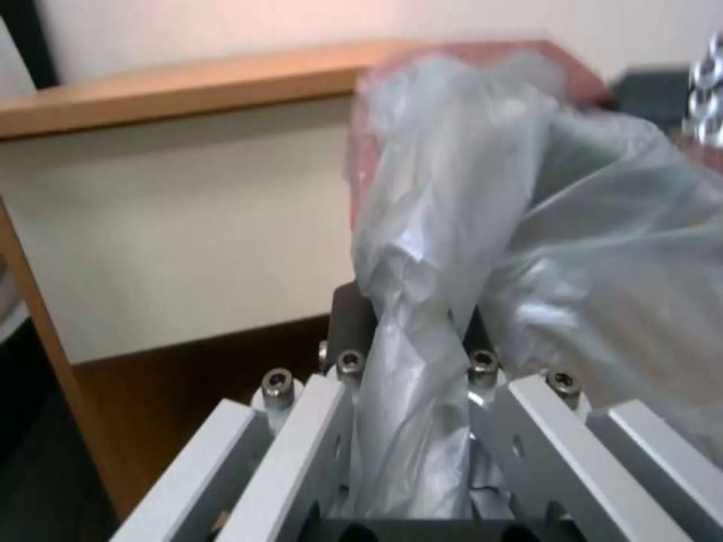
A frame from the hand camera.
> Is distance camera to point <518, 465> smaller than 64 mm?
nope
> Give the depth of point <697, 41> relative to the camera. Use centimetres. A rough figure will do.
68
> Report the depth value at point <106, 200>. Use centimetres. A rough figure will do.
28
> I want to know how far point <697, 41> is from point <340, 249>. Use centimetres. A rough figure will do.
79
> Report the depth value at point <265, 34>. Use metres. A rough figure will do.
0.56
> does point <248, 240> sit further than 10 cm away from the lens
yep
